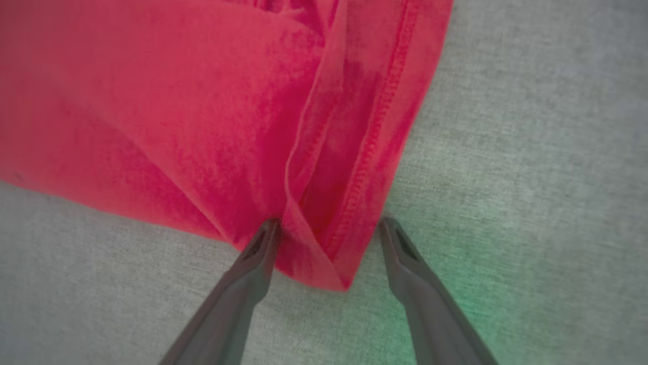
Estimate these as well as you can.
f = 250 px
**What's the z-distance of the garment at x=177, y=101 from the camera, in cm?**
10.5 cm.

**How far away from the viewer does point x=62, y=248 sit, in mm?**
Depth: 132 mm.

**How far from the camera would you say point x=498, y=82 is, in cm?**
It's about 9.1 cm away.

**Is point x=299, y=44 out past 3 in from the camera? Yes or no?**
yes

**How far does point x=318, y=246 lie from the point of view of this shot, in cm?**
Looks like 9.3 cm.

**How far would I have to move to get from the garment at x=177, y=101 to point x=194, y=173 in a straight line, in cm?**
Straight line: 3.2 cm.

